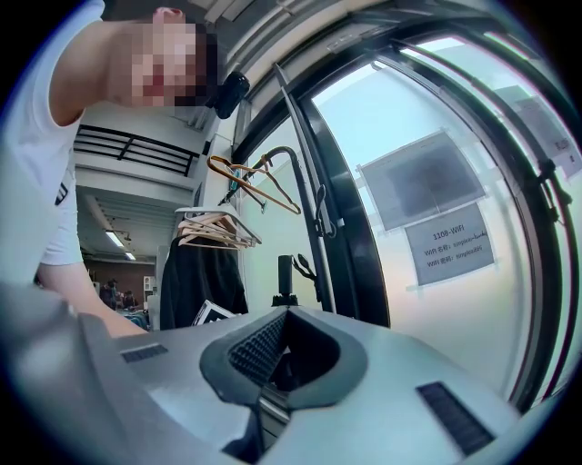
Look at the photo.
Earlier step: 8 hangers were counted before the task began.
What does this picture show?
A fisheye view of an indoor space with a person leaning in on the left, clothes hangers in the middle and frosted glass panels with a Wi-Fi notice on the right.
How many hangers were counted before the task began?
8 hangers
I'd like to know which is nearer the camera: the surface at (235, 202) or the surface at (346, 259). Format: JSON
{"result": "surface at (346, 259)"}
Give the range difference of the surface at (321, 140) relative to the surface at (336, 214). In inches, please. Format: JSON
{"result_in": 5.6}
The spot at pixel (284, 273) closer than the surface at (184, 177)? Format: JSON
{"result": true}
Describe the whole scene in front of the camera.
A person in a white T-shirt leans in from the left, with their face pixelated, beside a rack of hangers with dark clothing. On the right are dark-framed frosted glass panels with sheets of paper stuck on them. A grey device with a black, ridged part takes up the bottom of the view, and ceiling lights shine over a room in the background.
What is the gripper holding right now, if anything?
Nothing that can be seen.
